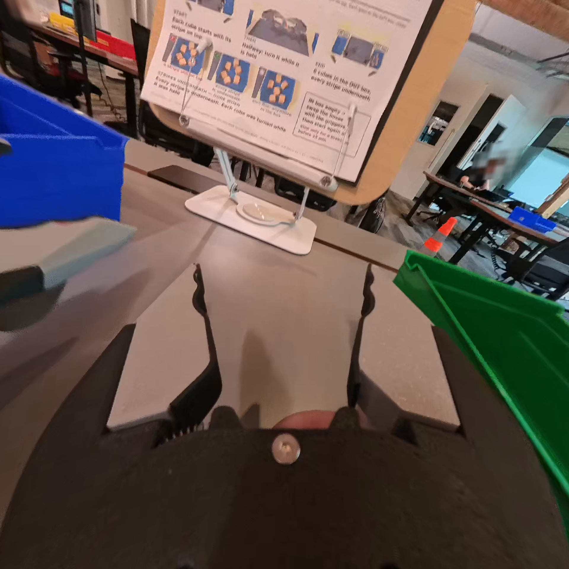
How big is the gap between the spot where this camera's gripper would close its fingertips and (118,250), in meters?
0.22

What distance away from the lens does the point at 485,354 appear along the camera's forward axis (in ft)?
1.10

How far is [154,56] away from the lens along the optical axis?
28.6cm

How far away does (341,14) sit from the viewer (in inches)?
10.09

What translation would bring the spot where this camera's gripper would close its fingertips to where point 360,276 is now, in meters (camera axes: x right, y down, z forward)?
(0.130, 0.001, 0.254)

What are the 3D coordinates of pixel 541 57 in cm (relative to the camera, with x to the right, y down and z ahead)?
(472.3, -417.9, 438.6)

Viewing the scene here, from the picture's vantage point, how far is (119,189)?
27.6 centimetres

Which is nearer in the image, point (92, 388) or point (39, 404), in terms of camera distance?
point (92, 388)

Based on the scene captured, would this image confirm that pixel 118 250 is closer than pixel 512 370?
Yes

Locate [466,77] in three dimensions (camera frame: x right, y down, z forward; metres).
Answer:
(3.612, -4.105, 4.727)

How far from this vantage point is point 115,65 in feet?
6.02

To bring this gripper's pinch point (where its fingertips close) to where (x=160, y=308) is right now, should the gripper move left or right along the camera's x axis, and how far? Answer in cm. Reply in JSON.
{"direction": "left", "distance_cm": 4.8}

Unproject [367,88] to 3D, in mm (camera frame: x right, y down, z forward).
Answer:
(94, -225, 273)

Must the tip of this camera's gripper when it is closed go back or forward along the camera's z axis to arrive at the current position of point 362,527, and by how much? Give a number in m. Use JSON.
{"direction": "back", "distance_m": 0.113}

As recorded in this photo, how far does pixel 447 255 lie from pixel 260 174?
2.87 m

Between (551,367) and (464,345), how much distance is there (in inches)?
8.62

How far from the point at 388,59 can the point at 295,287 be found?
27.7cm

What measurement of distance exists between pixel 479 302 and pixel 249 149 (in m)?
0.34

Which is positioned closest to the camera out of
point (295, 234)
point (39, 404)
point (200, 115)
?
point (39, 404)

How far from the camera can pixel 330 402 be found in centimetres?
20.8

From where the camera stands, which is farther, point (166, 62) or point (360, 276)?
point (360, 276)

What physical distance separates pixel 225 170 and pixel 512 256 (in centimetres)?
299.0

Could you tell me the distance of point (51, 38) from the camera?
1857mm

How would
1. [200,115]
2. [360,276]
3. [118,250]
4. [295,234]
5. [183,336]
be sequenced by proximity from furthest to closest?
[295,234]
[360,276]
[200,115]
[118,250]
[183,336]

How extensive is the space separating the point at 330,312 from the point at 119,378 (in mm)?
260

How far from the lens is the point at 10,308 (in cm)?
11.1

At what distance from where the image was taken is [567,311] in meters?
2.88
